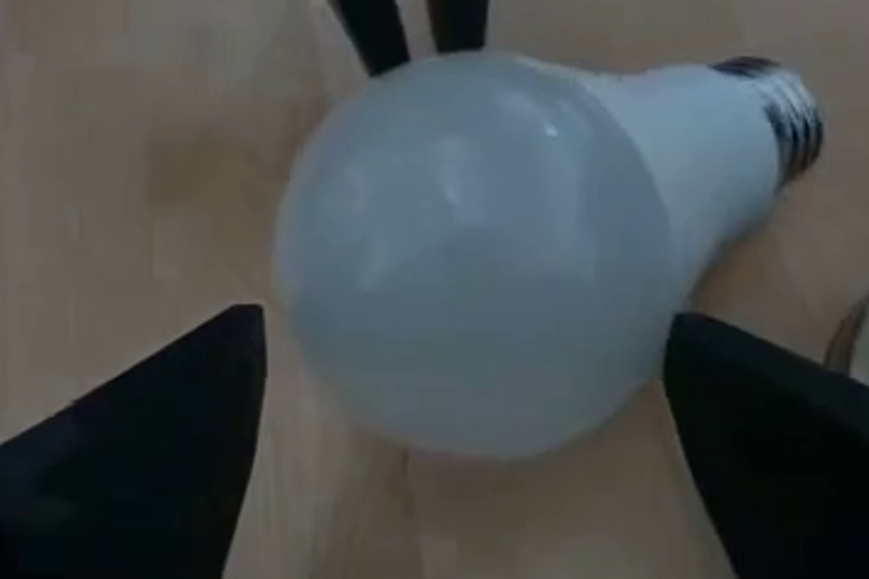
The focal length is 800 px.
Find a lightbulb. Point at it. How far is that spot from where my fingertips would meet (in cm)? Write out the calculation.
Where the fingertips would meet: at (462, 332), depth ≈ 10.9 cm
Lightbulb: at (492, 239), depth ≈ 9.8 cm
Ahead = object depth − fingertip depth = 9.8 − 10.9 = -1.1 cm
Right of the fingertips ≈ 0.3 cm
Down from the fingertips ≈ -1.3 cm
Distance = √(ahead² + right² + down²) = √((-1.1)² + 0.3² + (-1.3)²) = 1.7 cm
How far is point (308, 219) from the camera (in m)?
0.107
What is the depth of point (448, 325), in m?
0.099
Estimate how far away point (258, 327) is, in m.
0.102
